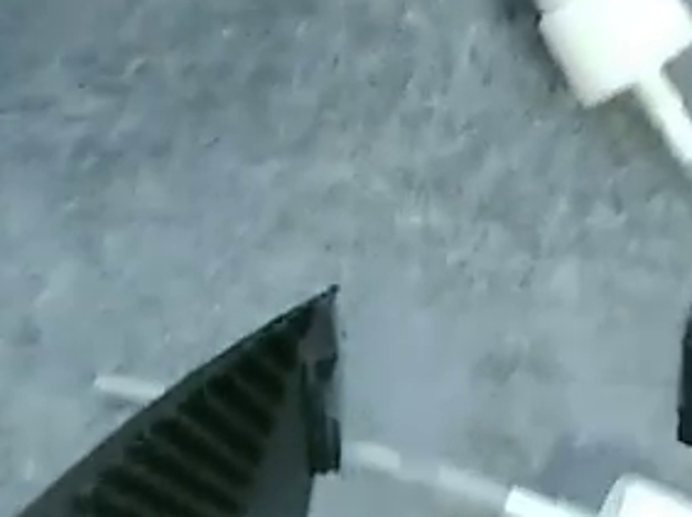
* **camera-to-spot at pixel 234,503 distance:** 10.2 centimetres
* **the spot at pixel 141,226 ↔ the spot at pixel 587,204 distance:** 8.3 centimetres
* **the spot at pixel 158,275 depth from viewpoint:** 21.2 centimetres
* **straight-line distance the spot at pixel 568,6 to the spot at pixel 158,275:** 9.1 centimetres
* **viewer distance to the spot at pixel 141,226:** 21.2 centimetres
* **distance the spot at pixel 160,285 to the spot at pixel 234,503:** 11.5 centimetres
